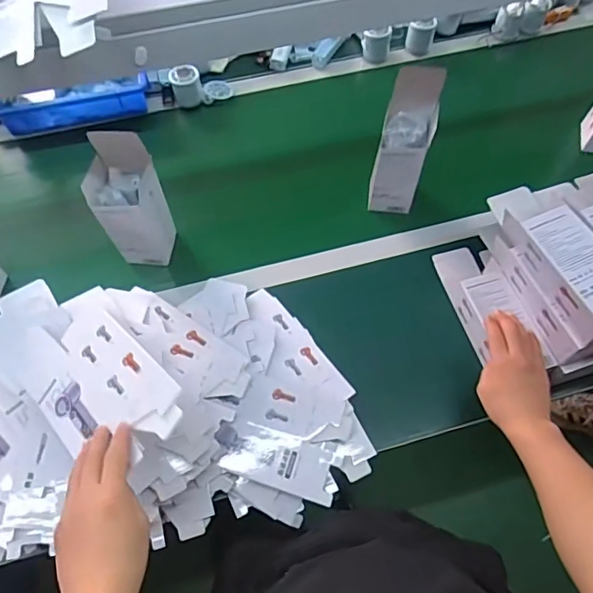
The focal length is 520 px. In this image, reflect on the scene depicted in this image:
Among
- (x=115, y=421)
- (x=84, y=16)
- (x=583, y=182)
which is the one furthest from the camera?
(x=583, y=182)

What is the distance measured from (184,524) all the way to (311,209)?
0.94m

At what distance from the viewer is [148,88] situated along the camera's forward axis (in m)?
0.96

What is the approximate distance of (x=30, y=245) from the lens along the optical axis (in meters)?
1.11

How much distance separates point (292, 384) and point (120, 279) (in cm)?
63.9

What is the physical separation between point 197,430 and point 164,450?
45 millimetres

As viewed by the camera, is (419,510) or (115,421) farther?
(419,510)

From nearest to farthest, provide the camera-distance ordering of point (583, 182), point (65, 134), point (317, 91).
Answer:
point (583, 182), point (65, 134), point (317, 91)

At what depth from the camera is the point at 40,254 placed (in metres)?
1.13

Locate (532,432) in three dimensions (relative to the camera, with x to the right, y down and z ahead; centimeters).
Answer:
(27.7, 16.0, 60.7)

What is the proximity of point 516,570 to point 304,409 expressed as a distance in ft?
2.52

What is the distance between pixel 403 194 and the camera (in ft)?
2.80

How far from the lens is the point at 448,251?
843 millimetres

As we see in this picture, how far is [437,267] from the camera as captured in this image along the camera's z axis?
0.84 m

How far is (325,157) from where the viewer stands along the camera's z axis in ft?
4.28

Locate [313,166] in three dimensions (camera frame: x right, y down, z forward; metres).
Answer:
(0.044, -0.333, 1.324)

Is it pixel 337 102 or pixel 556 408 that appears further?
pixel 556 408

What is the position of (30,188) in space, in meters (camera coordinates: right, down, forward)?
(-0.533, -0.217, 1.034)

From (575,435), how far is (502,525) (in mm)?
414

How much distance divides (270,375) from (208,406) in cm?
10.9

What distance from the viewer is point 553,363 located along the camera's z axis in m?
0.70

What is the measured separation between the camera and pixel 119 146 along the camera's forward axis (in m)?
0.69

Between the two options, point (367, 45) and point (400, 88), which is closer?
point (400, 88)
